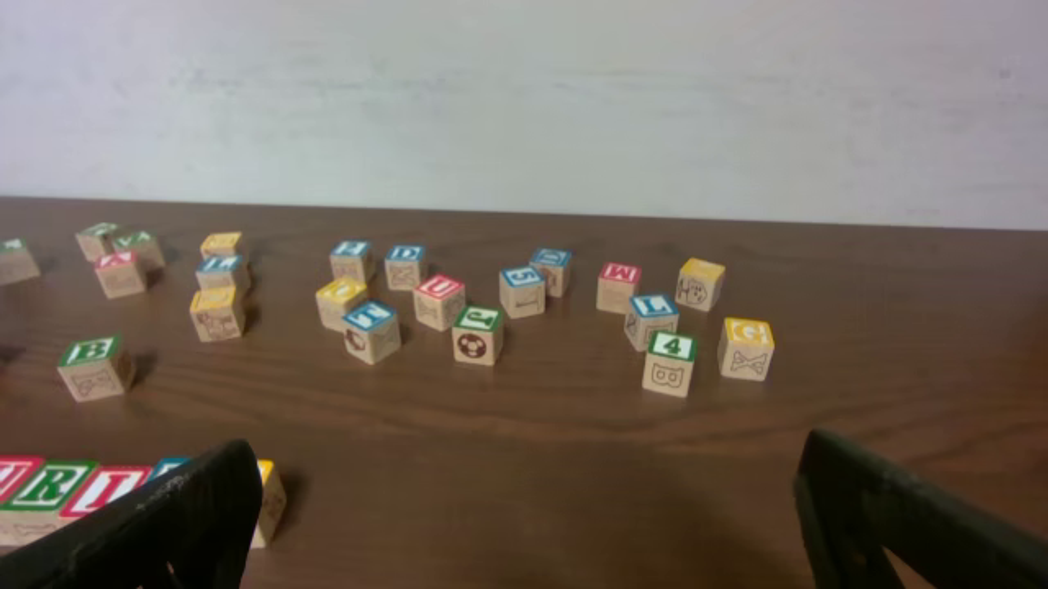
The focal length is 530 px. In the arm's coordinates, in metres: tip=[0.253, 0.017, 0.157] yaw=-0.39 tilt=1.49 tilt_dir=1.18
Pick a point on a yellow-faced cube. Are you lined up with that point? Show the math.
Yellow-faced cube: at (700, 280)
Spot straight below the gripper: below the image
Gap right in the image ≈ 0.144 m
Gap up in the image ≈ 0.323 m
Image right, in the arm's axes = (cos(yaw), sin(yaw)) = (cos(-0.39), sin(-0.39)) = (0.925, -0.380)
Image up, in the arm's axes = (-sin(yaw), cos(yaw)) = (0.380, 0.925)
Move = gap right × image right + gap up × image up = 0.144 × (0.925, -0.380) + 0.323 × (0.380, 0.925) = (0.256, 0.244) m
Goal = tip + move = (0.253, 0.017) + (0.256, 0.244) = (0.509, 0.261) m
Length of the move = √(0.256² + 0.244²) = 0.354 m
Lined up (within 0.02 m)? 0.354 ≥ 0.02, so no
